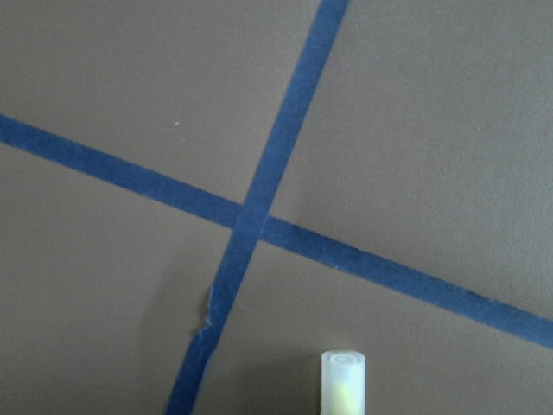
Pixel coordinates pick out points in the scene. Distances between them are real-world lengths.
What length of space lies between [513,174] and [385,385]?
0.093m

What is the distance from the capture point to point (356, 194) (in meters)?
0.151

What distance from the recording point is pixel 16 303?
154 mm

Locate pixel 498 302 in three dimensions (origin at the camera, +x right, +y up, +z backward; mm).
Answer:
(83, -36, -150)

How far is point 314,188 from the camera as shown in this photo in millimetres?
151

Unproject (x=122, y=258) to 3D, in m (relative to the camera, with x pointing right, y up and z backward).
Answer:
(-0.059, -0.020, -0.153)

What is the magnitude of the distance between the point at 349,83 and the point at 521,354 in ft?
0.398

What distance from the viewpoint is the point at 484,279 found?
15.0 centimetres

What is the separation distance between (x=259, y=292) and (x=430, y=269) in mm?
65

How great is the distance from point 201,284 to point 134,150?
0.057 meters

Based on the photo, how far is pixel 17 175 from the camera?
0.153 meters

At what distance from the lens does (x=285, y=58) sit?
0.496ft

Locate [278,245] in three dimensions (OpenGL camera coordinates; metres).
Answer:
(0.000, -0.015, -0.151)

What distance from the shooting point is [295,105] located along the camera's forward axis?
0.496 ft

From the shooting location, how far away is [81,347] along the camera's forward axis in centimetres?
15.3

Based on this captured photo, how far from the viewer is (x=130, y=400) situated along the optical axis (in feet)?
0.501

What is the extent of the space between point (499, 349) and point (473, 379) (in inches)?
0.59

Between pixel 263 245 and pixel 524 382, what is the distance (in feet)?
0.365
